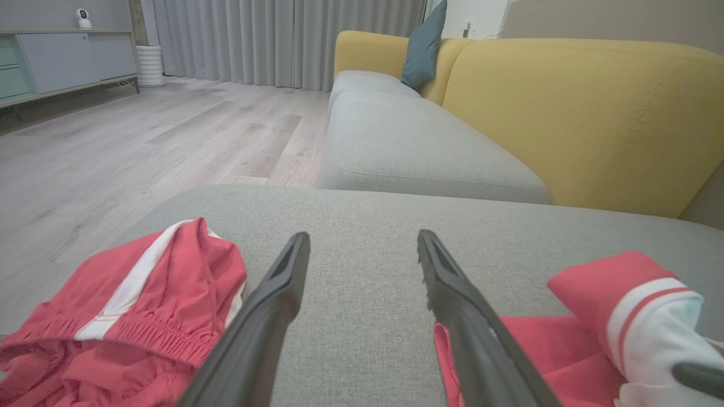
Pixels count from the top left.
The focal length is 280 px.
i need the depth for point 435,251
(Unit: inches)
Estimated at 3.6 inches.
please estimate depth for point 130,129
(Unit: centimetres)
It's roughly 161.2 centimetres from the lens.
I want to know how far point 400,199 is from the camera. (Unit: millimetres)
About 439 millimetres from the camera.
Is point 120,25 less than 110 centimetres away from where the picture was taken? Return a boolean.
false
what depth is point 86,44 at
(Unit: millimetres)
I'd say 1770 millimetres.
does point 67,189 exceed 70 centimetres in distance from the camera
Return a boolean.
true
